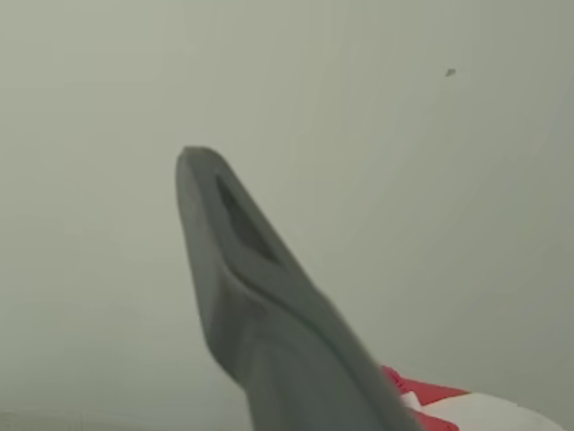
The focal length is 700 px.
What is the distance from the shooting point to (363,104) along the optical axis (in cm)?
53.9

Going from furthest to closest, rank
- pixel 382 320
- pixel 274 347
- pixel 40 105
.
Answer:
pixel 382 320 > pixel 40 105 > pixel 274 347

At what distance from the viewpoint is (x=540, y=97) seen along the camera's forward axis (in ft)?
1.85

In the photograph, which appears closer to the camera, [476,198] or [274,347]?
[274,347]

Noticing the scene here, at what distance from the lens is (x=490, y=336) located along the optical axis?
0.62m

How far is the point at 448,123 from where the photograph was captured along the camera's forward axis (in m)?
0.56

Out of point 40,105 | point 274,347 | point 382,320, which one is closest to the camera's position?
point 274,347

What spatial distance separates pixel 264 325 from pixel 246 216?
0.78 inches

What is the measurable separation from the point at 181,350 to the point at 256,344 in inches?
19.68

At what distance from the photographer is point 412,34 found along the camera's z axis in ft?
1.74

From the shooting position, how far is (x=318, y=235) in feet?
1.85

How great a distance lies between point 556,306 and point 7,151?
43.2 centimetres

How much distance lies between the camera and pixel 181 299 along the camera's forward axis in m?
0.56

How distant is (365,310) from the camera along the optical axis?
1.938 ft

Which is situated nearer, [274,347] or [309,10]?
[274,347]

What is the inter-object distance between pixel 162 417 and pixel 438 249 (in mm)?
250

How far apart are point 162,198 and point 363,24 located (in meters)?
0.19

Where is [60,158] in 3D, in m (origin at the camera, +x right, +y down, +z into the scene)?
(-0.163, -0.041, 0.500)

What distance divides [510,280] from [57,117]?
363 mm

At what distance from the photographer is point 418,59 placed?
0.54 metres

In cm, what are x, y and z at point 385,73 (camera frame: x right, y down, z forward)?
(6.7, -10.2, 53.5)

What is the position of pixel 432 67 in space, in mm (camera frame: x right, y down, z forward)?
(98, -106, 541)

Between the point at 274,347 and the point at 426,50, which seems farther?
the point at 426,50
